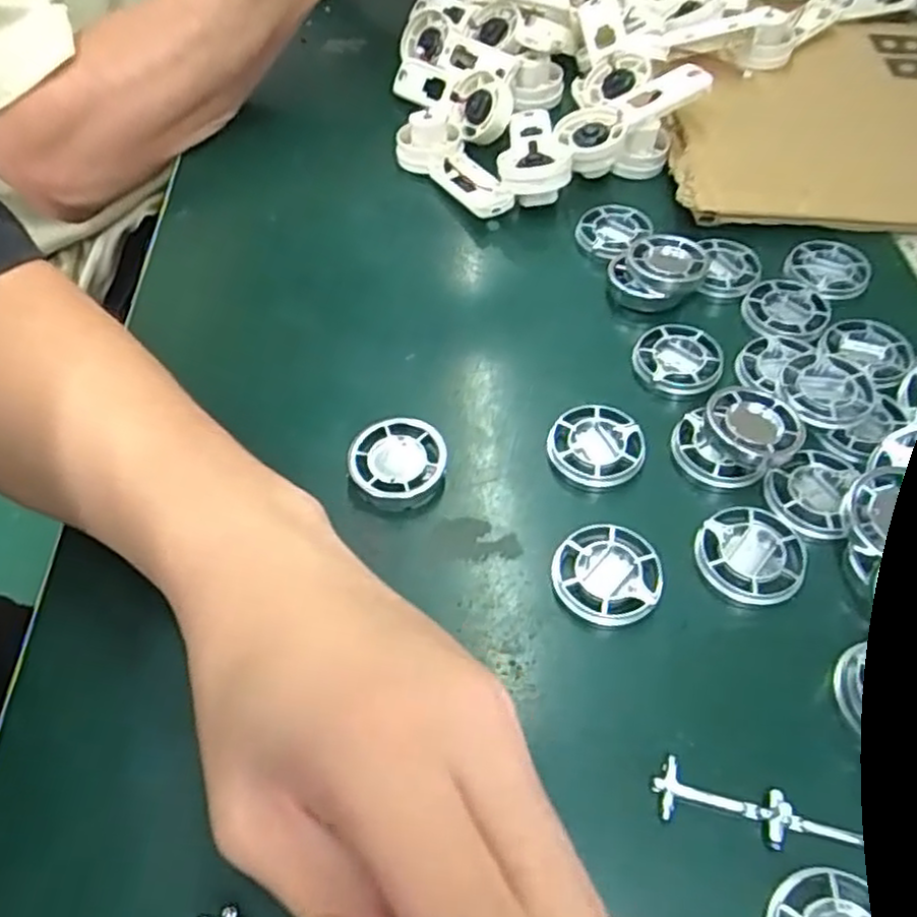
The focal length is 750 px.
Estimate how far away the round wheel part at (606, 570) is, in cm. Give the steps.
Endpoints: (549, 575), (663, 575)
Physical size ~ 4.3 cm
Size in the image = 663 - 549 = 114 px
Depth = focal length * physical size / size in the image = 750 * 4.3 / 114 = 28.3 cm
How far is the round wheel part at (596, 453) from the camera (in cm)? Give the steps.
Endpoints: (546, 447), (646, 447)
Physical size ~ 4.2 cm
Size in the image = 646 - 546 = 100 px
Depth = focal length * physical size / size in the image = 750 * 4.2 / 100 = 31.5 cm
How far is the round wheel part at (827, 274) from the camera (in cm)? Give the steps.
Endpoints: (782, 270), (872, 270)
Physical size ~ 4.5 cm
Size in the image = 872 - 782 = 90 px
Depth = focal length * physical size / size in the image = 750 * 4.5 / 90 = 37.5 cm
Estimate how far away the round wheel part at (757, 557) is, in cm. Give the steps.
Endpoints: (693, 555), (807, 555)
Physical size ~ 4.4 cm
Size in the image = 807 - 693 = 114 px
Depth = focal length * physical size / size in the image = 750 * 4.4 / 114 = 28.9 cm
